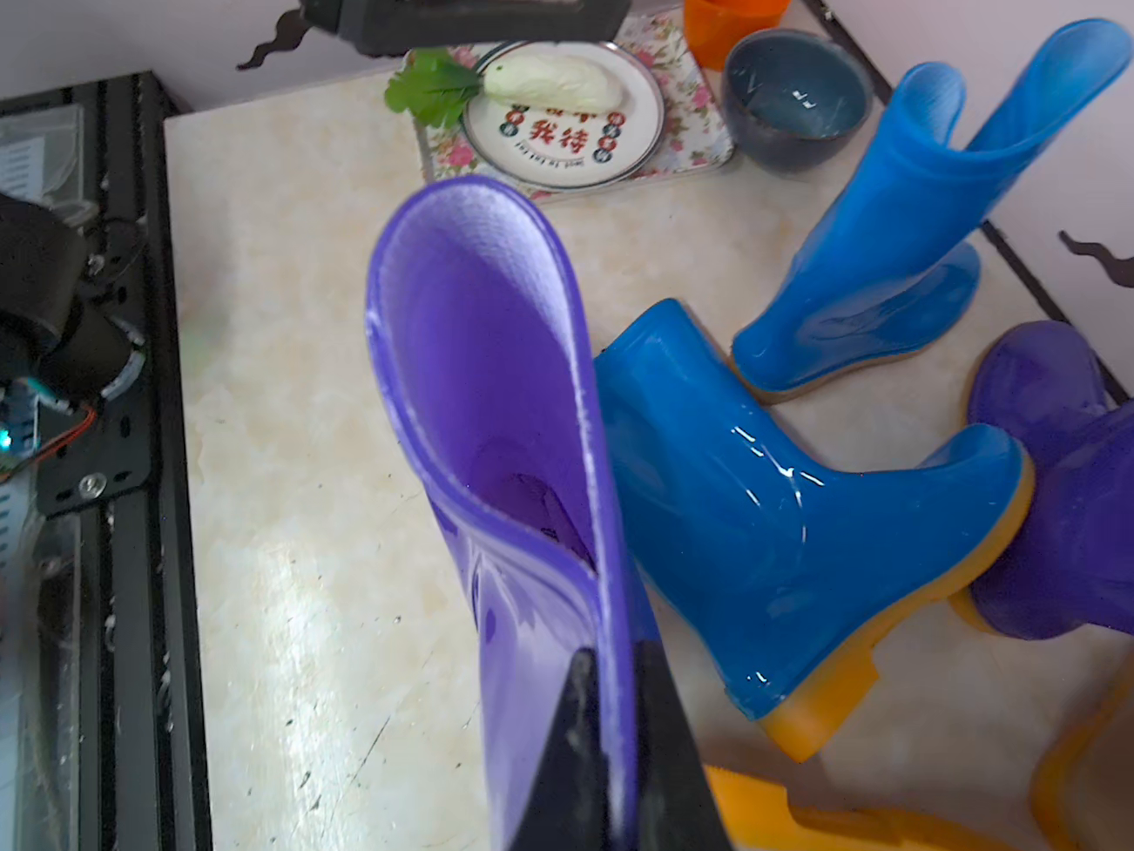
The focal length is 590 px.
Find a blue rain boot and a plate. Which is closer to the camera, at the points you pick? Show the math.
Blue rain boot: pixel (794, 554), depth: about 36.8 cm
Plate: pixel (550, 147), depth: about 56.1 cm
Depths: 36.8 < 56.1
Answer: blue rain boot
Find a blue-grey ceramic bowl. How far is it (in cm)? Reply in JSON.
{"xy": [794, 86], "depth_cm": 58.7}
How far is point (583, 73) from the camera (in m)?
0.54
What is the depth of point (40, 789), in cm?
33.3
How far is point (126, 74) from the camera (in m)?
0.58
